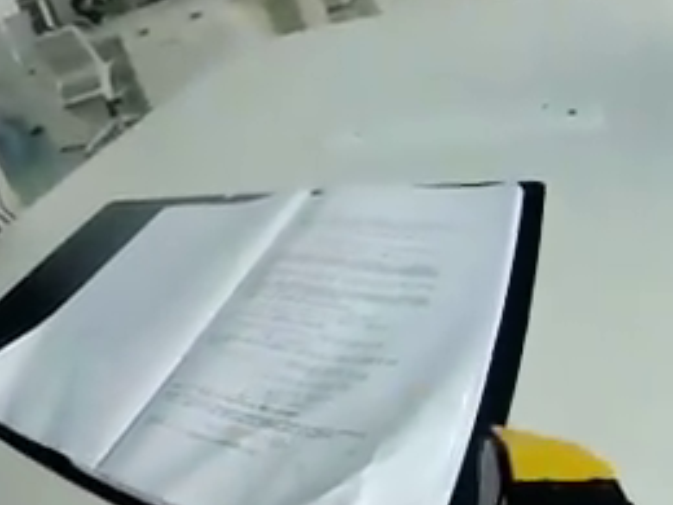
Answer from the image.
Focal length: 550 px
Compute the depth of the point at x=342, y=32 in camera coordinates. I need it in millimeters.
1021 mm
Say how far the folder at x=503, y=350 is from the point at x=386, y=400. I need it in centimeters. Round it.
7 cm
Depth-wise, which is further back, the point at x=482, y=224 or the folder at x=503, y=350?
the point at x=482, y=224
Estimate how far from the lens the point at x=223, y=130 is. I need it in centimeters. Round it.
72 cm
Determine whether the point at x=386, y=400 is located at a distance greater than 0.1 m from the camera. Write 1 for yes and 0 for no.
1
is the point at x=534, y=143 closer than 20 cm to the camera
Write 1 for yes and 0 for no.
0
